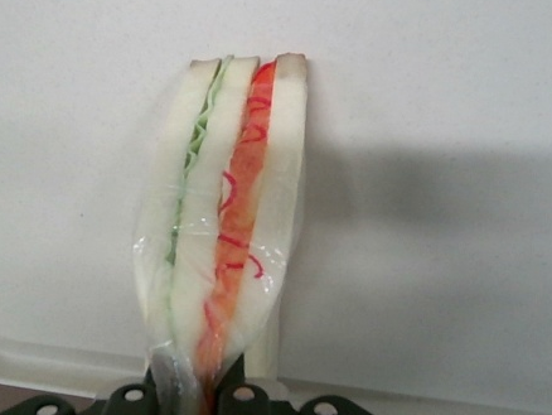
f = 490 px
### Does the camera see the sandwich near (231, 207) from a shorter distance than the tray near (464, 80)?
yep

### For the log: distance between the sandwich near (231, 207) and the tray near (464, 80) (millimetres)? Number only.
103

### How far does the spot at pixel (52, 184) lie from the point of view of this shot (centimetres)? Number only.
21.4

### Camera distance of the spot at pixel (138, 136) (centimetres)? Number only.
20.4

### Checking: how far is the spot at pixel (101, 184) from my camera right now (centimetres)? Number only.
21.1

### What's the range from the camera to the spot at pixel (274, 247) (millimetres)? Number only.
149

